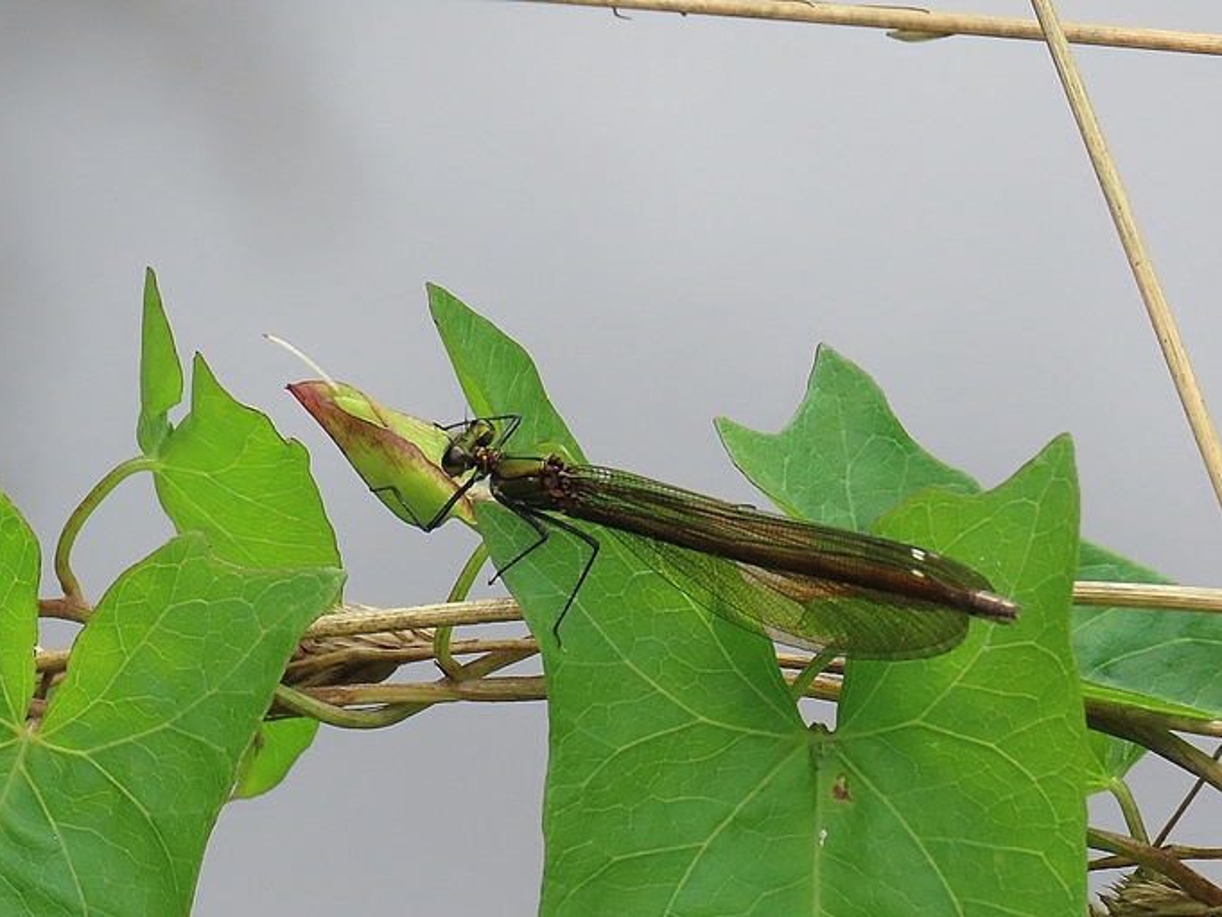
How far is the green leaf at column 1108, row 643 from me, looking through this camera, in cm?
16.7

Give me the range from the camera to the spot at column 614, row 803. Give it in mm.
132

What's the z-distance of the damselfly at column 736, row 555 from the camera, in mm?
145

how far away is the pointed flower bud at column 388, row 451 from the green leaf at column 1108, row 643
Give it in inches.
2.6

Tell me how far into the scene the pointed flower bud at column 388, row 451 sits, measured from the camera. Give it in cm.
15.1

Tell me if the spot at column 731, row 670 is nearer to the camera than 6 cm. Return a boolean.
false

